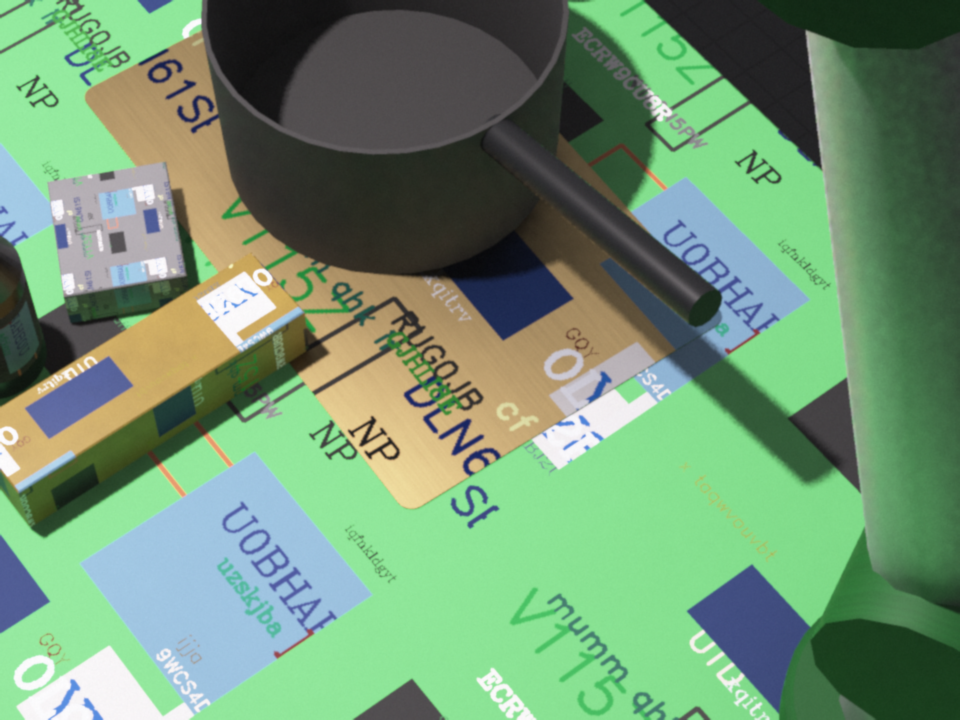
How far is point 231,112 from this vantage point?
1.273 metres

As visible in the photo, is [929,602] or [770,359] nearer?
[929,602]

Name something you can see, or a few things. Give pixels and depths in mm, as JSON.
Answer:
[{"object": "pot", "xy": [409, 101], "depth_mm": 1391}]

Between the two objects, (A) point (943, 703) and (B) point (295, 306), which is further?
(B) point (295, 306)

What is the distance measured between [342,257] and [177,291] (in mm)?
93

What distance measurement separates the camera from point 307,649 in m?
1.207

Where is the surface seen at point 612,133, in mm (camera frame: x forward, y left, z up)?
(1384, -78, 133)

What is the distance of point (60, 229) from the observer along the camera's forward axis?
4.308 feet

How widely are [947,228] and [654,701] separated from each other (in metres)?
0.450

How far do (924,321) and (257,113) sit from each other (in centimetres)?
50.0

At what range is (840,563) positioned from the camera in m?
1.232

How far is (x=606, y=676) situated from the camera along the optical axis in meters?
1.198

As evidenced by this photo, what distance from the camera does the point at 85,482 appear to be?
124.7 centimetres

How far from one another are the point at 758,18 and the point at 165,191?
4.545 feet

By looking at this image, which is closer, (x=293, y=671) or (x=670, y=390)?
(x=293, y=671)

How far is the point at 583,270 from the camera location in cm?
133.1

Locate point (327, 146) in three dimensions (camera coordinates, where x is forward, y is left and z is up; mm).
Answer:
(1233, 80, 111)

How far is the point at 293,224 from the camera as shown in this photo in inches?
51.70
